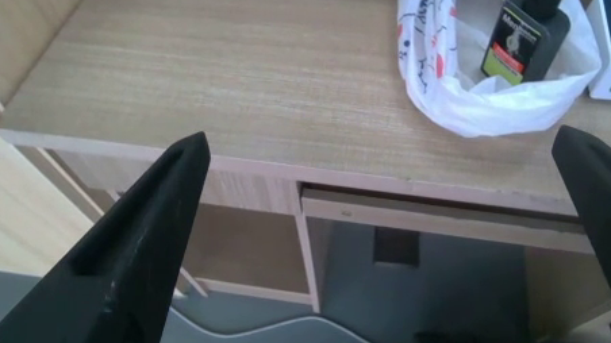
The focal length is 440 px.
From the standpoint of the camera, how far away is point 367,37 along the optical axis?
544mm

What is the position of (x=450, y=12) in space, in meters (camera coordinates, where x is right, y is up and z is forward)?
(0.150, 0.165, 0.439)

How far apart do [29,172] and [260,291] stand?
1.857 ft

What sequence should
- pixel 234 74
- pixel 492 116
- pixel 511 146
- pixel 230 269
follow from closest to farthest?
pixel 492 116
pixel 511 146
pixel 234 74
pixel 230 269

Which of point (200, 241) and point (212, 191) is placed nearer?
point (212, 191)

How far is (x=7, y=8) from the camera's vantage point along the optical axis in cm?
49.3

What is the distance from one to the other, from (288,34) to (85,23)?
259 millimetres

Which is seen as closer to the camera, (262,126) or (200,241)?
(262,126)

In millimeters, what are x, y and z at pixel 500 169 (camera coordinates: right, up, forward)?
(203, 2, 444)

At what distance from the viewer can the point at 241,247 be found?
1.038 m

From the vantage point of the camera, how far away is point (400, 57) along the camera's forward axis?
0.482m

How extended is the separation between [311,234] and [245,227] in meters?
0.387

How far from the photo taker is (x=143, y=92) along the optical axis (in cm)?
50.7

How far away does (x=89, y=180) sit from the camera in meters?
0.599

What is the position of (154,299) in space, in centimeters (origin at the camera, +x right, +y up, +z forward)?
(-3.2, -2.7, 9.6)

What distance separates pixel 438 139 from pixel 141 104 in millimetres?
330

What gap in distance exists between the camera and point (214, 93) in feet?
1.653

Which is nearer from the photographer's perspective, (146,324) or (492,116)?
(146,324)

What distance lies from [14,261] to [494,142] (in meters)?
1.058

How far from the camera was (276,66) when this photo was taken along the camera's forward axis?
0.522m

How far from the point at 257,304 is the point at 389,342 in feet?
1.086

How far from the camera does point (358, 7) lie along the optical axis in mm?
574

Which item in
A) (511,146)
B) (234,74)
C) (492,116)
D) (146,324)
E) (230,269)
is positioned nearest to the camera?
(146,324)
